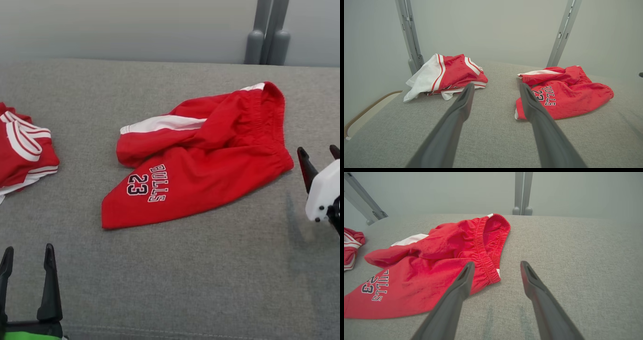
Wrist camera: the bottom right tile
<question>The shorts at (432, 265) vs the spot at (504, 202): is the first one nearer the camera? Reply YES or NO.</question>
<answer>YES</answer>
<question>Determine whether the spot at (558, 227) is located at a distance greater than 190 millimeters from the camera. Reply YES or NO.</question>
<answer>YES</answer>
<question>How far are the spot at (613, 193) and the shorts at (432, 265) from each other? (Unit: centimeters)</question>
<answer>approx 75.0 centimeters</answer>
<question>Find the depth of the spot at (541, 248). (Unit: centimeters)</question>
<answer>I'd say 25.2 centimeters.</answer>
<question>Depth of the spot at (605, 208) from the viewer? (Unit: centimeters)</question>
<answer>Roughly 52.7 centimeters from the viewpoint.</answer>
